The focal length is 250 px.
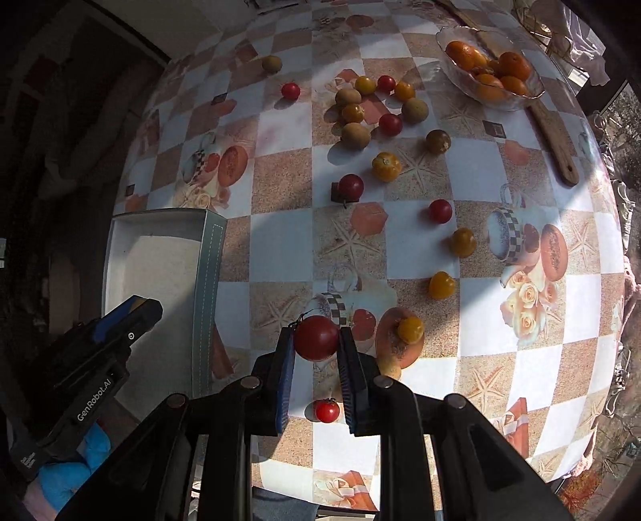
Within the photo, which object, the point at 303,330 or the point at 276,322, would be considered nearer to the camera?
the point at 303,330

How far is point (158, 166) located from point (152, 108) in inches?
6.89

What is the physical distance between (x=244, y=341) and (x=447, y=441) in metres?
0.210

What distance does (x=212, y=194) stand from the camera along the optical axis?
9.96 inches

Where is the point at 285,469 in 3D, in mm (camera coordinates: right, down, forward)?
(-32, 218, 209)

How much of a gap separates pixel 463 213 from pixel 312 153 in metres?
0.151

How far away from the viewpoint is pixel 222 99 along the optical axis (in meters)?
0.266

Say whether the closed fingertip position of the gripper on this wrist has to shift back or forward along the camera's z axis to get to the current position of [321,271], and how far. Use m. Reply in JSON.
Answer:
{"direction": "forward", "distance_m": 0.083}

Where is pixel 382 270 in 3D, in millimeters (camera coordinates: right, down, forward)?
(56, -3, 197)

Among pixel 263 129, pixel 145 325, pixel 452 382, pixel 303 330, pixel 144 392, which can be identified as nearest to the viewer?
pixel 303 330

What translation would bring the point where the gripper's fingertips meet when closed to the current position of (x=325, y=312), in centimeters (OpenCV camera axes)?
(0.8, -0.3, 8.0)

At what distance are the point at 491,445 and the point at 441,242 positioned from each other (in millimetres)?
168

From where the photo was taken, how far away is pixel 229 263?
9.46 inches

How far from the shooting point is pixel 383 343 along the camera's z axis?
19.3cm

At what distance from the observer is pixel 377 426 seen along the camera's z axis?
0.207ft

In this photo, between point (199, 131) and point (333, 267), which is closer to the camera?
point (333, 267)

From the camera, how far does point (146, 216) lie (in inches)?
10.27

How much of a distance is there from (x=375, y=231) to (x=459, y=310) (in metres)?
0.098

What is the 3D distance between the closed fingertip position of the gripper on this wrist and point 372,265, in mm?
95

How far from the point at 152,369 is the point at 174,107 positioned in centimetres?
41.6

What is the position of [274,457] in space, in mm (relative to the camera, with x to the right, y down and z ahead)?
(-44, 202, 214)

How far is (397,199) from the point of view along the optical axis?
0.196m

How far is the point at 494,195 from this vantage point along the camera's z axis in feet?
0.555

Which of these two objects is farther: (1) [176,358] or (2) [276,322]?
(1) [176,358]

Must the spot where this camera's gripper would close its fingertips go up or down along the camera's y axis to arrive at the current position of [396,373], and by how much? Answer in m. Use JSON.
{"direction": "down", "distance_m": 0.040}

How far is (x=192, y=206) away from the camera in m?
0.262

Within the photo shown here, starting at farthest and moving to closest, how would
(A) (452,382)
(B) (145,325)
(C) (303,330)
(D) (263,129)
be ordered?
1. (D) (263,129)
2. (A) (452,382)
3. (B) (145,325)
4. (C) (303,330)
